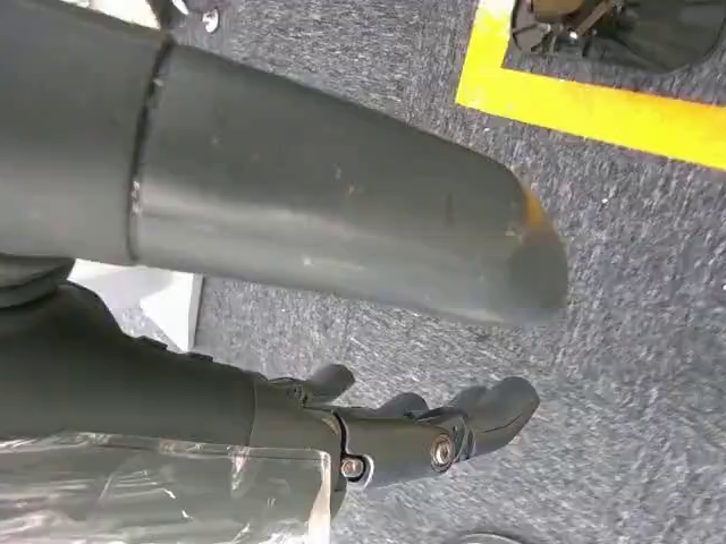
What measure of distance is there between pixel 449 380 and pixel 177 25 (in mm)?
1044

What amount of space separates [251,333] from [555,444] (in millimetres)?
742

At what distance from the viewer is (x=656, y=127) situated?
0.552 metres

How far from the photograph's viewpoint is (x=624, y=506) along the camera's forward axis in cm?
62.3

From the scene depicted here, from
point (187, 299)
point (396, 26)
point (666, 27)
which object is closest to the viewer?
point (666, 27)

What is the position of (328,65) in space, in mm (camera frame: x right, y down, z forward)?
(-61, -381, 912)

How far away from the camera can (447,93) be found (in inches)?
29.32

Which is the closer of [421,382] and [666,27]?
[666,27]

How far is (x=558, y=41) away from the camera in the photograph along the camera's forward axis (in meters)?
0.601

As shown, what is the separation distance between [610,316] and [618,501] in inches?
9.97

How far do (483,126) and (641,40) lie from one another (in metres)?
0.228

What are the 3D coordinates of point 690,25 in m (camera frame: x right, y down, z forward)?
(0.363, -0.274, 0.511)

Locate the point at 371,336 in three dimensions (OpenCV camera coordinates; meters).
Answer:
(0.018, 0.119, 0.914)

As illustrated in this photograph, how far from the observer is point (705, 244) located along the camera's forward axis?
0.531 m

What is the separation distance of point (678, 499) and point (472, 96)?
1.997 feet

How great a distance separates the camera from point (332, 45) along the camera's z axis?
898 mm

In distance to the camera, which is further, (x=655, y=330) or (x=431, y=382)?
(x=431, y=382)

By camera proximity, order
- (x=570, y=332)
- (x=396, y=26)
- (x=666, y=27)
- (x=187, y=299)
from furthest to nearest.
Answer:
1. (x=187, y=299)
2. (x=396, y=26)
3. (x=570, y=332)
4. (x=666, y=27)

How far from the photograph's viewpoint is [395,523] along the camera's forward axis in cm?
91.1

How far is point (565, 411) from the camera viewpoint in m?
0.666

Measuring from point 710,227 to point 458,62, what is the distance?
416mm

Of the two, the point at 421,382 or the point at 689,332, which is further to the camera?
the point at 421,382

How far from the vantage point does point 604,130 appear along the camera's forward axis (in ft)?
1.949
